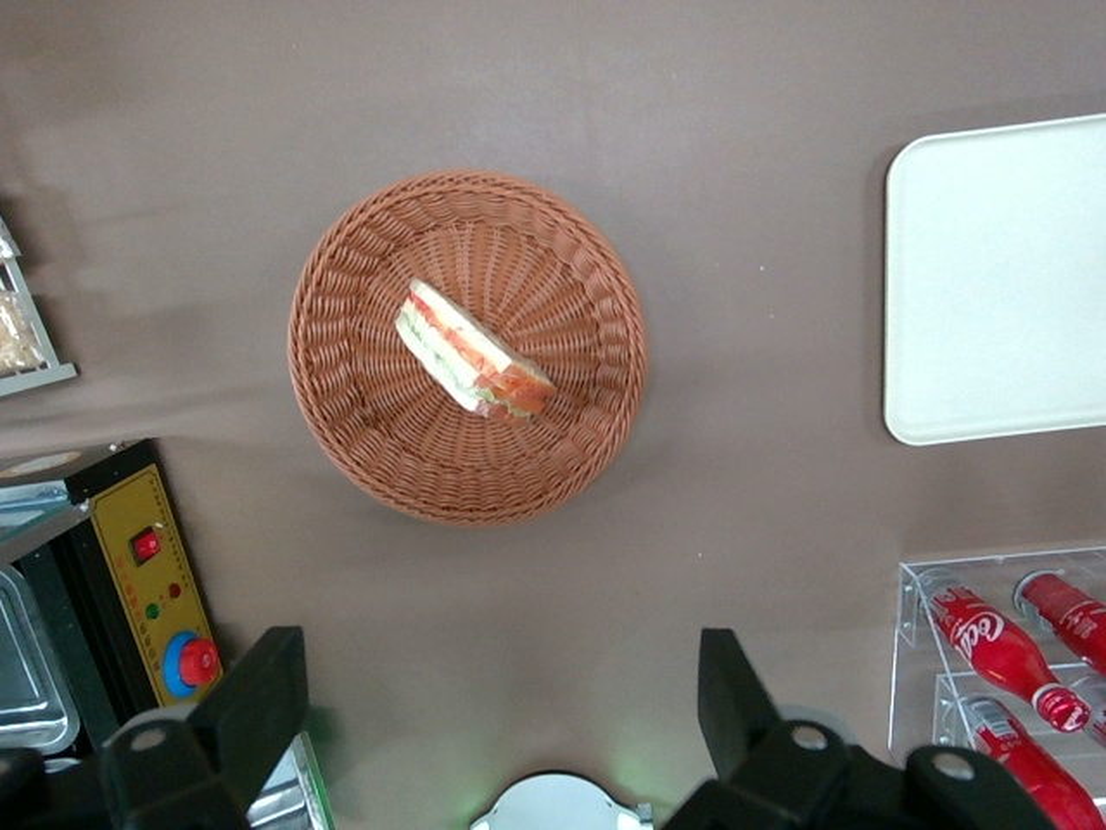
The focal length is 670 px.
What is the 3D position of the sandwich relative to the camera, given as x, y, z in cm with axes x right, y down, z forward?
-6.2, -5.3, 49.1
